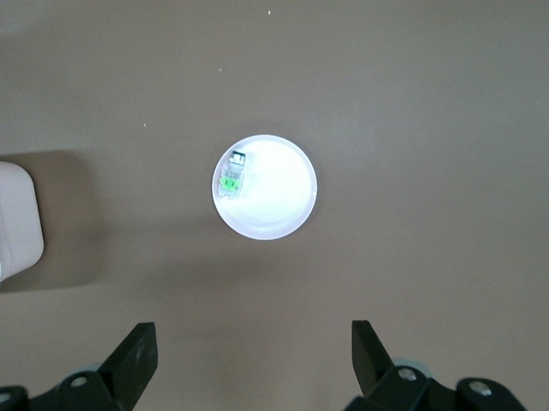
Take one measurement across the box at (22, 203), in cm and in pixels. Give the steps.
Real size ≈ 18.4 cm
Edge pixels: (22, 167), (22, 271)
Apparent size = 271 - 167 = 104 px
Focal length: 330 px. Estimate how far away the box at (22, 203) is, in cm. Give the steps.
Distance from the camera = focal length × real size / apparent size = 330 × 18.4 / 104 = 58.4 cm
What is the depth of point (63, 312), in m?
0.638
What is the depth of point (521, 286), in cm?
61.1
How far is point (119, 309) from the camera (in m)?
0.635
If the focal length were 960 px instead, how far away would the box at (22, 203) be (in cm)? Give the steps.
Distance from the camera = focal length × real size / apparent size = 960 × 18.4 / 104 = 169.8 cm
